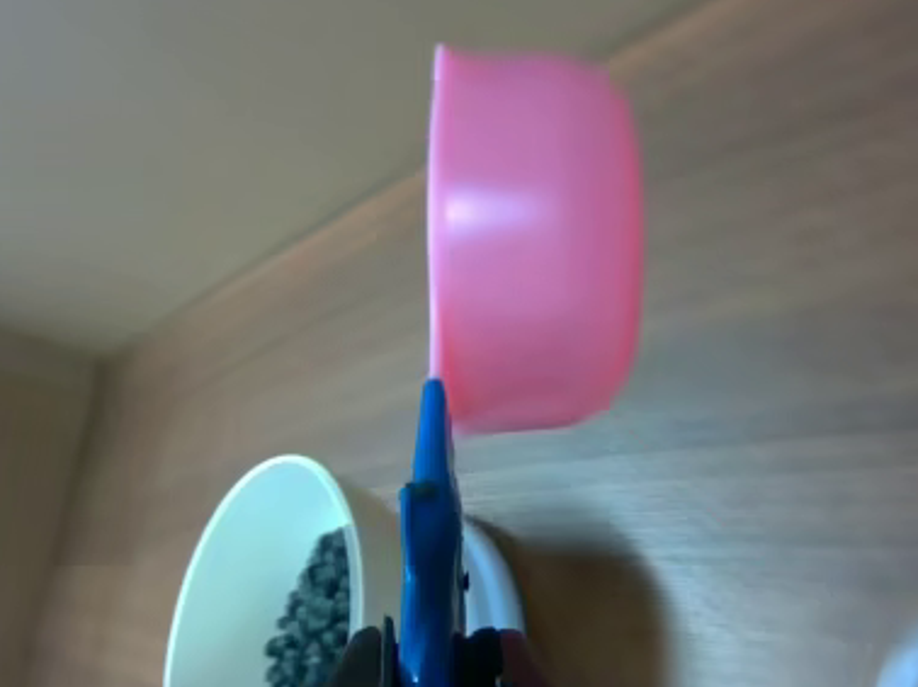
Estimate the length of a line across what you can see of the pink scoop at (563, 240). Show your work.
Physical size ≈ 3.5 cm
Edge pixels: (431, 240), (639, 240)
Size in the image = 639 - 431 = 208 px
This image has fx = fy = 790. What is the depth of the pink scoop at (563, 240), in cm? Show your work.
Distance = focal length × physical size / size in the image = 790 × 3.5 / 208 = 13.3 cm
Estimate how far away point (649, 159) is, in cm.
39.1
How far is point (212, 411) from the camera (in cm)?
72.0
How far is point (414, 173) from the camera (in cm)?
56.5
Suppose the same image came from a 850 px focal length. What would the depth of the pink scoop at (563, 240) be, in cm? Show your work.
Distance = focal length × physical size / size in the image = 850 × 3.5 / 208 = 14.3 cm
